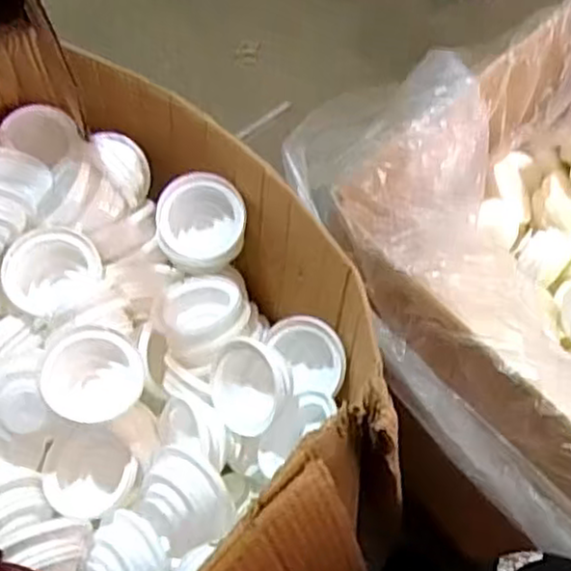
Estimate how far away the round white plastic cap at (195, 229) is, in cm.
64.6
